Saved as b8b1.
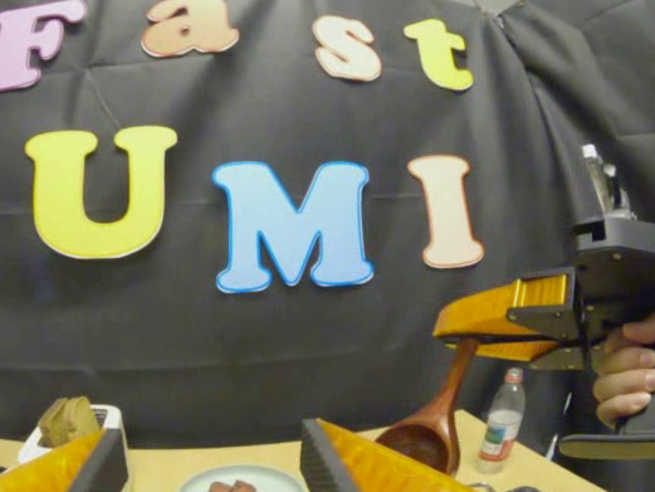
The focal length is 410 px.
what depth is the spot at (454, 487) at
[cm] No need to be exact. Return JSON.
{"estimate_cm": 9}
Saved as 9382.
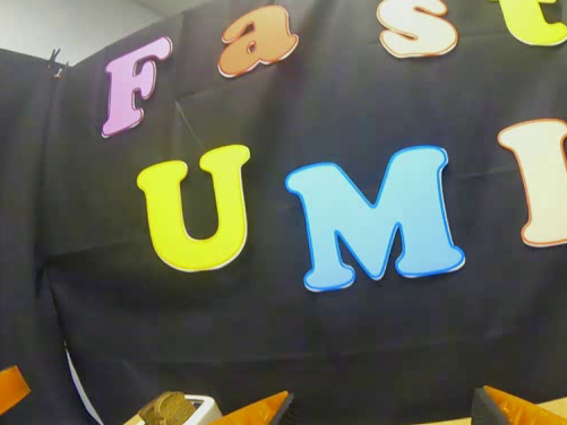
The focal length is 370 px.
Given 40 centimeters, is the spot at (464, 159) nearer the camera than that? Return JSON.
{"estimate": false}
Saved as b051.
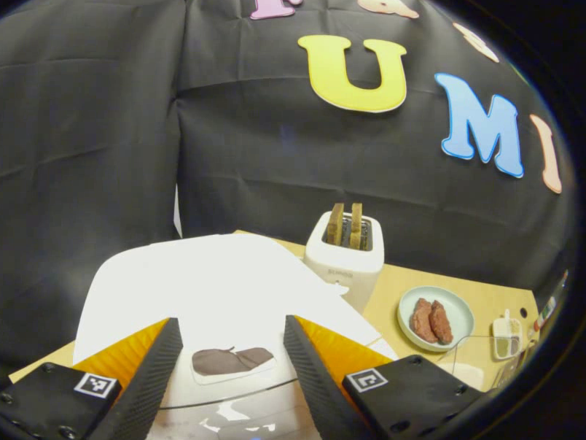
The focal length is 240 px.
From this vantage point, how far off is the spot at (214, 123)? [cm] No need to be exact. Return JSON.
{"estimate_cm": 75}
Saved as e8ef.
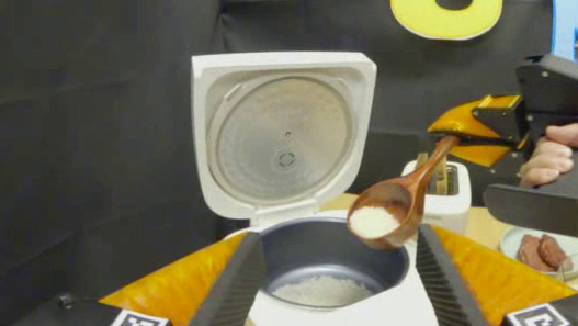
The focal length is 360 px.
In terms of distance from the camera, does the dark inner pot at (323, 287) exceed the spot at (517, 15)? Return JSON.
{"estimate": false}
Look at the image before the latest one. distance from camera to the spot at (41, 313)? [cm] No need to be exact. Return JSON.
{"estimate_cm": 36}
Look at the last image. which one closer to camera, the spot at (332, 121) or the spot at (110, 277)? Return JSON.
{"estimate": "spot at (332, 121)"}
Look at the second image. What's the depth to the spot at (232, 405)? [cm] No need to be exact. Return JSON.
{"estimate_cm": 81}
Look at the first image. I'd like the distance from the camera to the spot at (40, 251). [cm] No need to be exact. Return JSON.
{"estimate_cm": 71}
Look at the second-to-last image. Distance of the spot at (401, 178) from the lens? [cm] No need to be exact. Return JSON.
{"estimate_cm": 65}
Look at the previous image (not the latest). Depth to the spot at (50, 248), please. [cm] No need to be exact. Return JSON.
{"estimate_cm": 41}
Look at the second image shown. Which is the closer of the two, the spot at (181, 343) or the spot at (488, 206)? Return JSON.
{"estimate": "spot at (488, 206)"}
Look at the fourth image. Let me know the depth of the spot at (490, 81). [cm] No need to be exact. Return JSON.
{"estimate_cm": 77}
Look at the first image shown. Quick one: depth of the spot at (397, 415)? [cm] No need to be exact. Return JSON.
{"estimate_cm": 96}
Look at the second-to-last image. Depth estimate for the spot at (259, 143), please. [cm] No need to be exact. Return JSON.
{"estimate_cm": 74}
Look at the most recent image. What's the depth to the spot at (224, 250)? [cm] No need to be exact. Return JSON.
{"estimate_cm": 14}
